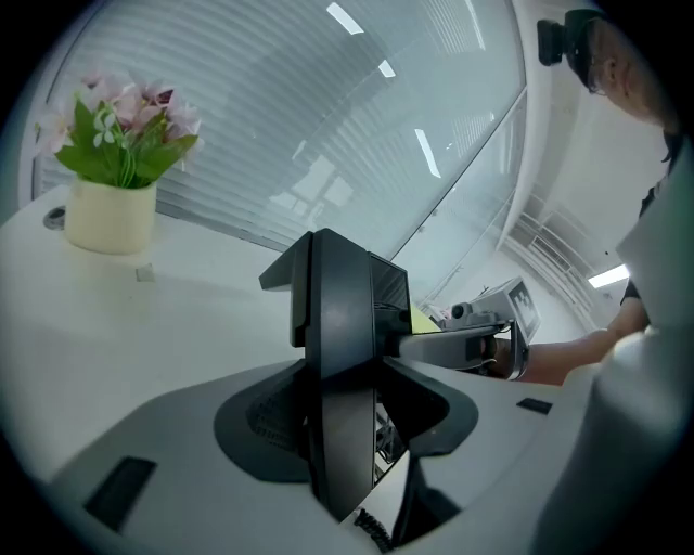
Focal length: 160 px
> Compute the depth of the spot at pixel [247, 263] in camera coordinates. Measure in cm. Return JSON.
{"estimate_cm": 30.8}
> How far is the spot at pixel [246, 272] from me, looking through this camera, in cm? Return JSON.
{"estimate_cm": 29.5}
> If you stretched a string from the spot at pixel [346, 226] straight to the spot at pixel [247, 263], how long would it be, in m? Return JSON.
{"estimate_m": 0.298}
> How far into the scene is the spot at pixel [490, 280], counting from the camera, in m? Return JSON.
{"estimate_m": 2.418}
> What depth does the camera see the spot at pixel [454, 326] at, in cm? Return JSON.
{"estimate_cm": 19.5}
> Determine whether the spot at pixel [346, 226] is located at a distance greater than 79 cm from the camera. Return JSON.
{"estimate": false}
